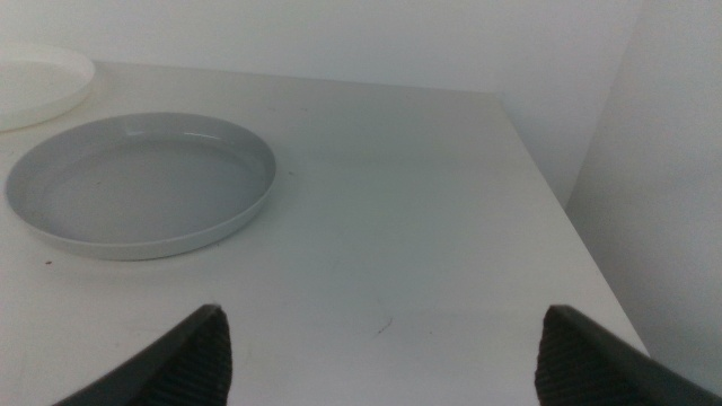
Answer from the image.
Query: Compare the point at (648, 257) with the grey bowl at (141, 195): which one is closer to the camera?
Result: The grey bowl at (141, 195).
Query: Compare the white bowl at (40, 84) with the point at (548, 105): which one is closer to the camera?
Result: The white bowl at (40, 84).
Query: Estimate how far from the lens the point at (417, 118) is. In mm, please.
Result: 556 millimetres.
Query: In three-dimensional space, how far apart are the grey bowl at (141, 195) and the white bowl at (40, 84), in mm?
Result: 248 millimetres.
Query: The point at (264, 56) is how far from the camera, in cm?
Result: 60.3 centimetres.
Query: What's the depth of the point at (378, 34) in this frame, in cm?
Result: 59.0 centimetres.
